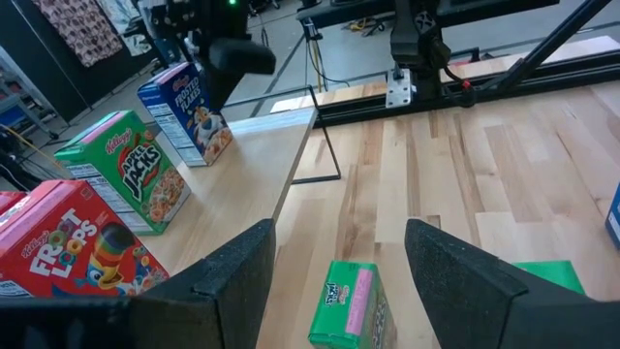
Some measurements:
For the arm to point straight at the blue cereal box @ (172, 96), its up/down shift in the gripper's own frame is 0.018 m up.
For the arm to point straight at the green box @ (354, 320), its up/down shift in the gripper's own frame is 0.123 m down.
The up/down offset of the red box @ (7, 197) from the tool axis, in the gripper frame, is 0.040 m down.
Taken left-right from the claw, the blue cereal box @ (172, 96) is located 0.183 m left.
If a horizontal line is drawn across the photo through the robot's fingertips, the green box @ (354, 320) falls below it.
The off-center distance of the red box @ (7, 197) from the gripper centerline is 0.244 m left.
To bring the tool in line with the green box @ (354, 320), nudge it right.
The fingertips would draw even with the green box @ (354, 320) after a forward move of 0.085 m.
